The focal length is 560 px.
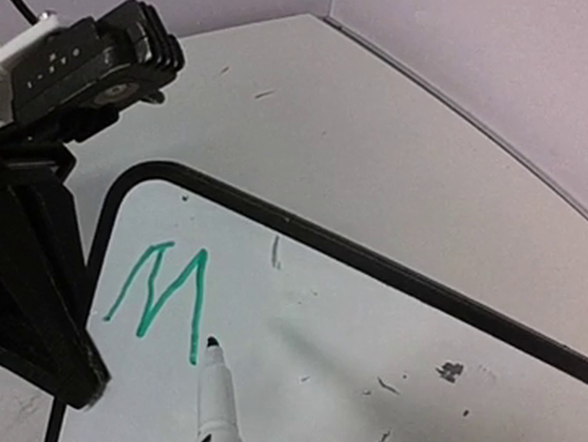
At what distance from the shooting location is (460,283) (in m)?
0.421

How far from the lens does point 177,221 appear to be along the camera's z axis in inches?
5.88

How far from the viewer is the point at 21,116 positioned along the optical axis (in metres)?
0.143

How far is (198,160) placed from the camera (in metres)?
0.475

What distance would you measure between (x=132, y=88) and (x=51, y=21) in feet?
0.100

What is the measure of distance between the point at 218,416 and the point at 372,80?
1.868 ft

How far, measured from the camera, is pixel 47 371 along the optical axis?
6.76 inches

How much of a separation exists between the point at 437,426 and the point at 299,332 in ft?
0.148

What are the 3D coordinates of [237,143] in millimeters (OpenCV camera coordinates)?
(-50, -70, 500)

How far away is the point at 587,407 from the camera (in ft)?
0.417

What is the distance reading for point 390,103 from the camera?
1.953 feet

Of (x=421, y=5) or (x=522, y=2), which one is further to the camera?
(x=421, y=5)

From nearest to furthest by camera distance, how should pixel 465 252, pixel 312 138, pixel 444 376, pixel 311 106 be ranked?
pixel 444 376 < pixel 465 252 < pixel 312 138 < pixel 311 106

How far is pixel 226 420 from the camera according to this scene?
0.107 m

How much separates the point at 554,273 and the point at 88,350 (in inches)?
15.83

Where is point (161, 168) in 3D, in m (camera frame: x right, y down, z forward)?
(-0.036, -0.014, 0.148)

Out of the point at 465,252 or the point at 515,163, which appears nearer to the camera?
the point at 465,252

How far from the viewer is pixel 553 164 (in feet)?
1.909

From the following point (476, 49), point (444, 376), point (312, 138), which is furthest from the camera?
point (476, 49)

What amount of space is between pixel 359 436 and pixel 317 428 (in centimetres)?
1.2

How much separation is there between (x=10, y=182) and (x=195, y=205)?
72mm

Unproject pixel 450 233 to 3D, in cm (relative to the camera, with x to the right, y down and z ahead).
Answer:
(13.3, 0.9, 46.2)

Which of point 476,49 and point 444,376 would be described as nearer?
point 444,376
